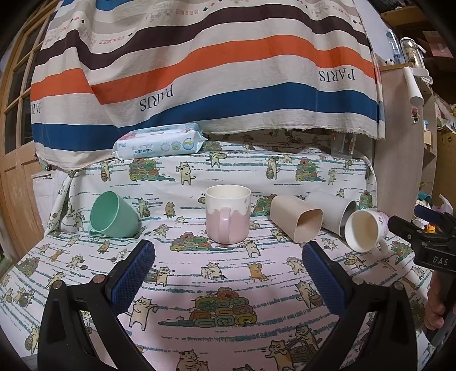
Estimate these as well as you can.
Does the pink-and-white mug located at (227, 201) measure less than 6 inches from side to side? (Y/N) Y
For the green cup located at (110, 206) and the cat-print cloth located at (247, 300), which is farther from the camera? the green cup
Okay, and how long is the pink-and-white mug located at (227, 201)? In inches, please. 4.6 inches
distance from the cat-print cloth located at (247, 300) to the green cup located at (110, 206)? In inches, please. 13.0 inches
